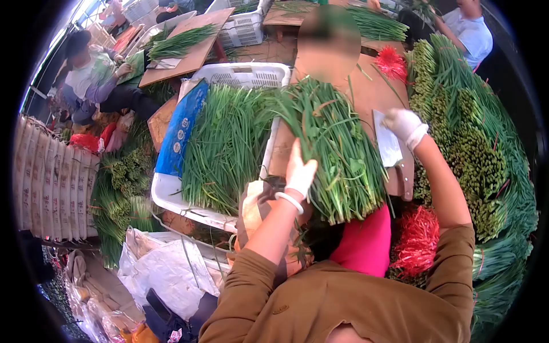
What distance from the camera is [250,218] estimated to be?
40.4 centimetres

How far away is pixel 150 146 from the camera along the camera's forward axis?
1031mm

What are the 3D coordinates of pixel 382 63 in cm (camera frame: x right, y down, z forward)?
(41.5, -44.5, 52.7)

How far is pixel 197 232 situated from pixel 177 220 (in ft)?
0.526

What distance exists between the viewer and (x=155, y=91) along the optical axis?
88.1 cm

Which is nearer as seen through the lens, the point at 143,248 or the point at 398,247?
the point at 398,247

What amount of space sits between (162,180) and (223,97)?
1.526 ft

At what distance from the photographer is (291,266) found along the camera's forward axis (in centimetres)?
41.1

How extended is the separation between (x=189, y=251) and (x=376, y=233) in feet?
2.023

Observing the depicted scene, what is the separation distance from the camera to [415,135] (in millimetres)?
273

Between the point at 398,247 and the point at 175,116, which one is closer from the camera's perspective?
the point at 398,247

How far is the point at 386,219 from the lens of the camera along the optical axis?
16.93 inches

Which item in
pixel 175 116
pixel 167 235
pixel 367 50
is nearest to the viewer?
pixel 175 116

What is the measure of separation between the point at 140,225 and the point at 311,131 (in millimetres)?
1017

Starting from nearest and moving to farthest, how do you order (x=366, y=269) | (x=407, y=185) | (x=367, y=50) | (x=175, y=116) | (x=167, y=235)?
(x=366, y=269)
(x=407, y=185)
(x=175, y=116)
(x=167, y=235)
(x=367, y=50)

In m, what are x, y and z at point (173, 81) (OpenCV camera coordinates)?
(-0.715, -0.603, 0.900)

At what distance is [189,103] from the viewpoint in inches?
26.94

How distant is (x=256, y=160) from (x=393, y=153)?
503 millimetres

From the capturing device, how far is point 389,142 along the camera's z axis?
1.559 feet

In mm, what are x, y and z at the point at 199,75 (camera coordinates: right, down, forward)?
(-407, -486, 713)

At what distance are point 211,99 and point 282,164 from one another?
1.711 ft

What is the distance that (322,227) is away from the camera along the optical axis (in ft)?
2.122

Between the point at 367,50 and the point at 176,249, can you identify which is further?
the point at 367,50
